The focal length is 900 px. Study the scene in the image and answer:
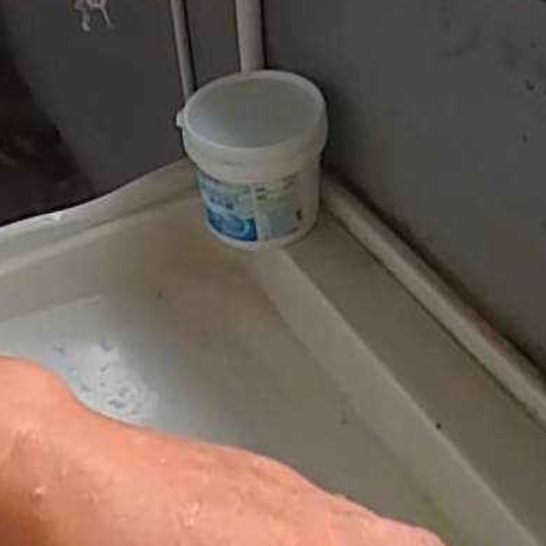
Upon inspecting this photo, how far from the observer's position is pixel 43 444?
249mm

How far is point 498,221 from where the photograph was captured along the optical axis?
657mm

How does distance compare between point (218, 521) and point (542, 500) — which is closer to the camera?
point (218, 521)

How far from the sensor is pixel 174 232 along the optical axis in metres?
0.877

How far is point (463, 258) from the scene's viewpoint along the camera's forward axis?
2.394 feet

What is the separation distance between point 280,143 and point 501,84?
0.213 meters

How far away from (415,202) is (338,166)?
0.085 m

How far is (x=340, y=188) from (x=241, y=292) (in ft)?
0.509

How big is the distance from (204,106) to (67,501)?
1.956 ft

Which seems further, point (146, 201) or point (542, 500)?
point (146, 201)

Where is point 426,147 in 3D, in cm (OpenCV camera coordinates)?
(12.1, -9.9, 70.5)

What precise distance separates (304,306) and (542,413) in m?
0.229

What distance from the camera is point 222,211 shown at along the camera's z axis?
2.653 ft

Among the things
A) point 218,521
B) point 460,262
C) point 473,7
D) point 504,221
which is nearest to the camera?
point 218,521

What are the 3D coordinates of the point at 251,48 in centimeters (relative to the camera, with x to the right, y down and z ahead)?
(-2.2, -22.3, 87.9)

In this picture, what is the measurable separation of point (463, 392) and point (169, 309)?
315 mm

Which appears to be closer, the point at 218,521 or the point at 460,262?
the point at 218,521

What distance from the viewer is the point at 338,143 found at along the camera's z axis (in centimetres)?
79.3

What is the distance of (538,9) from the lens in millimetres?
524

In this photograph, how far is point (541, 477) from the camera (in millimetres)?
673

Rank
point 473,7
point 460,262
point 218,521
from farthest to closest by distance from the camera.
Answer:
point 460,262 > point 473,7 > point 218,521

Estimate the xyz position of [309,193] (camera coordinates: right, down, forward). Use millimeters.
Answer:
(32, -72, 801)

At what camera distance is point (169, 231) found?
0.876m
